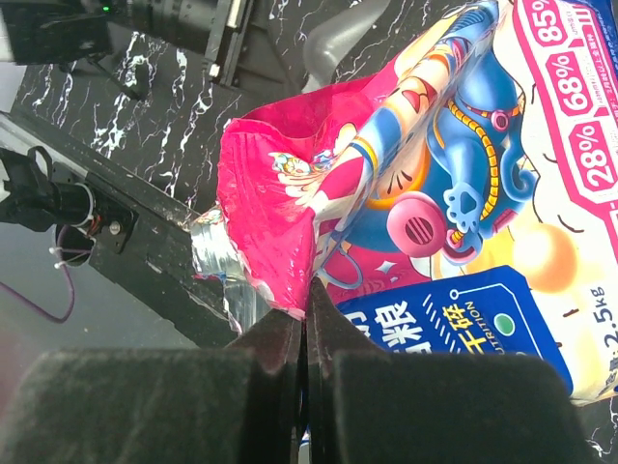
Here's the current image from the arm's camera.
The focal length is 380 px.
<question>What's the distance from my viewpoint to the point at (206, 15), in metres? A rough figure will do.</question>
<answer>0.33 m</answer>
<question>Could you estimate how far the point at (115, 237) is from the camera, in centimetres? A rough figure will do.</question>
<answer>56 cm</answer>
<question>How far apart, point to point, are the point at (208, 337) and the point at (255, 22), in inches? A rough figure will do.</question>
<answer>15 in</answer>
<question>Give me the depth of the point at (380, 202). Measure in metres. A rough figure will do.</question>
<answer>0.16 m</answer>
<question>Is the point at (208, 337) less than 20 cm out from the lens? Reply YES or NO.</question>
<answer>NO</answer>
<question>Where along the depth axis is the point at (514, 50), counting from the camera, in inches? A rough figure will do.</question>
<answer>8 in</answer>
